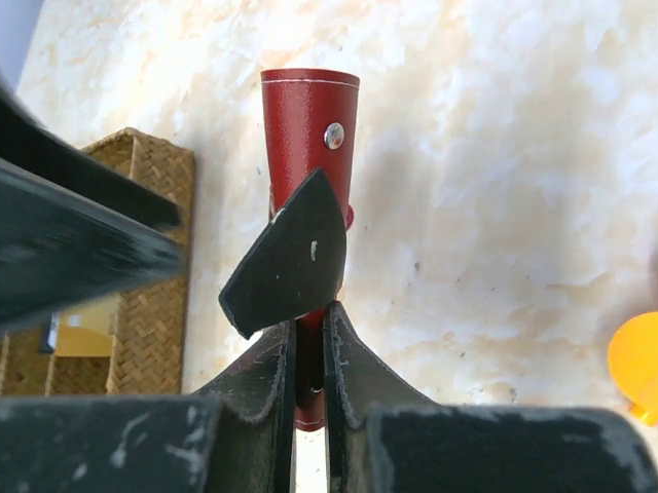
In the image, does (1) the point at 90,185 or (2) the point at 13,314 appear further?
(1) the point at 90,185

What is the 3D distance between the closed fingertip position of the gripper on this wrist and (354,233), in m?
0.147

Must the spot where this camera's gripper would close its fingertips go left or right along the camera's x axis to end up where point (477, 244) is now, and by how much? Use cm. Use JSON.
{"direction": "right", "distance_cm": 8.7}

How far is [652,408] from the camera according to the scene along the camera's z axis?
164 mm

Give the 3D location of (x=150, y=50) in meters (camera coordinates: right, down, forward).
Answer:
(-0.199, -0.219, 0.493)

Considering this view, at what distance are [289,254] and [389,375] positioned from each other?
3.9 centimetres

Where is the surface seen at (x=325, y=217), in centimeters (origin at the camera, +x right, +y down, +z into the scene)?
(-0.1, -0.8, 11.7)

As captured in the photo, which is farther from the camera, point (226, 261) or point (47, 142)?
point (226, 261)

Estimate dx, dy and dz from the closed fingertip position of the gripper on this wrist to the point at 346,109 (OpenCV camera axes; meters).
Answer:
(0.009, -0.057, -0.035)

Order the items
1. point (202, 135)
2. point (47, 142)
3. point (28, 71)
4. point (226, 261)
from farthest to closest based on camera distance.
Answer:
point (28, 71)
point (202, 135)
point (226, 261)
point (47, 142)

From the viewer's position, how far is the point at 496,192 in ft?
0.807

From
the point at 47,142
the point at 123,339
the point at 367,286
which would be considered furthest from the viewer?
the point at 123,339

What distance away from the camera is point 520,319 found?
8.86 inches

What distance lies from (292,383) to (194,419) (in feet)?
0.167

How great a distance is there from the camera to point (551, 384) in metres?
0.211

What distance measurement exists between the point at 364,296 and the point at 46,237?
17.9 cm

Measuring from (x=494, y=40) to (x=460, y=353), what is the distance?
0.611 ft

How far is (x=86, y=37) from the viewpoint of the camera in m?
0.598

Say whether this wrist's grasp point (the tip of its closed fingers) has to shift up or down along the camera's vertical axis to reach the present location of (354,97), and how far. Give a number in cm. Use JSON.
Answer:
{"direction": "up", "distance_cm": 6.0}

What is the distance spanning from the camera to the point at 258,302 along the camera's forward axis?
0.104 m

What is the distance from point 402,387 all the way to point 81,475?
6.0 cm

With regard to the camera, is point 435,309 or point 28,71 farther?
point 28,71

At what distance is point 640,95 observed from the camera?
218 mm

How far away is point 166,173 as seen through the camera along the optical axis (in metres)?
0.362

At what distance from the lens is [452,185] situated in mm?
261

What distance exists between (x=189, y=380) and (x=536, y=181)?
281 mm

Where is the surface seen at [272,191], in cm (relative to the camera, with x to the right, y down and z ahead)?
(-1.5, -1.5, 12.0)
